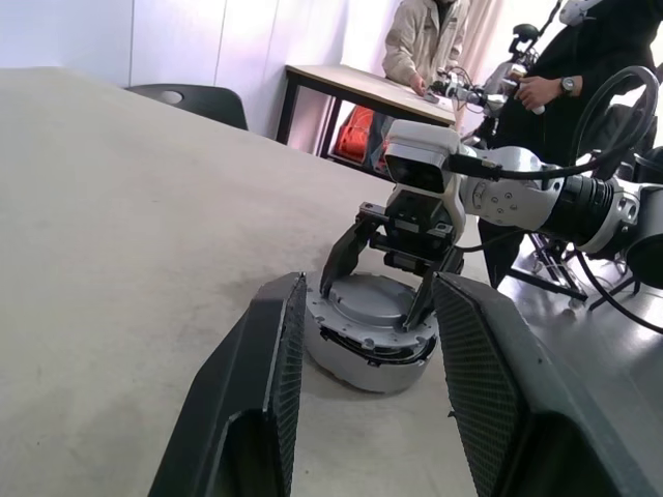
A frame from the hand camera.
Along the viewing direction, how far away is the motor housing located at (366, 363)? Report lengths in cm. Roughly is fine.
25 centimetres.

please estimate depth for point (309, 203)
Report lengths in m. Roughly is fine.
0.50 metres.

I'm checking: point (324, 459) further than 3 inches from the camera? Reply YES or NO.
YES.

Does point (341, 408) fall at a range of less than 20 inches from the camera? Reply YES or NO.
YES.

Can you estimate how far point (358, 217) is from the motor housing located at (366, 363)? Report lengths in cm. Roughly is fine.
12 centimetres.

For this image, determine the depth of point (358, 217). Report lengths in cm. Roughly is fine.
33 centimetres.

